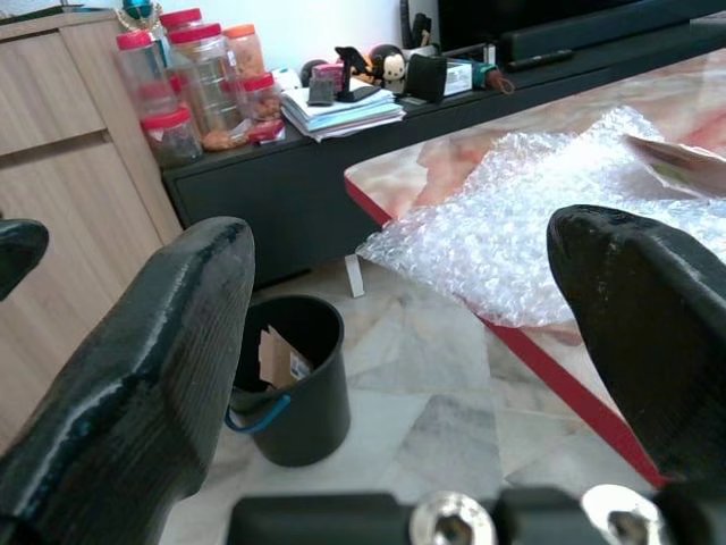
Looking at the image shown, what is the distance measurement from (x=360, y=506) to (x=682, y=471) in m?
0.050

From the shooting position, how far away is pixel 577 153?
29.6cm

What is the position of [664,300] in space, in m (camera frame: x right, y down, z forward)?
(0.043, 0.005, 0.065)

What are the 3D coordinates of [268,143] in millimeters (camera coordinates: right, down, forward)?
(-210, -280, 1046)

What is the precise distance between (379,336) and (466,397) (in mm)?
312

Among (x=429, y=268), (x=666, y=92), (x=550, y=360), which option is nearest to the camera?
(x=550, y=360)

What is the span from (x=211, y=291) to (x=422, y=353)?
1.166 metres

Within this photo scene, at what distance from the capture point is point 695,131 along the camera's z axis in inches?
13.37

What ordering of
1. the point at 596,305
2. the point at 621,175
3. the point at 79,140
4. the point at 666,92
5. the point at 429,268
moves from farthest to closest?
the point at 79,140, the point at 666,92, the point at 621,175, the point at 429,268, the point at 596,305

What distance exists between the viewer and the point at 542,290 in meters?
0.193

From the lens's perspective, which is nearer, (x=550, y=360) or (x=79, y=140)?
(x=550, y=360)

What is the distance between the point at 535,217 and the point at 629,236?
0.561 feet

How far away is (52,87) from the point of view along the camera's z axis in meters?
0.715

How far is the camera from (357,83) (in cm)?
113.1

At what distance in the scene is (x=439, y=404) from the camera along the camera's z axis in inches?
41.67

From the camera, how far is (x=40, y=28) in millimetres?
676

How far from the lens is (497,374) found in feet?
3.609

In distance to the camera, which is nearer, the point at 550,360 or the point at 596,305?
the point at 596,305

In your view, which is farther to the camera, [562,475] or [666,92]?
[562,475]

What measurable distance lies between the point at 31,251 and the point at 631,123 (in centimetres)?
34.6

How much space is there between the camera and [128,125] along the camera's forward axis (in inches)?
34.38

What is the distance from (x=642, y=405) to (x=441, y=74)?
109.7 cm

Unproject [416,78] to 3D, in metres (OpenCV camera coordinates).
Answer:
(0.137, -0.463, 1.134)
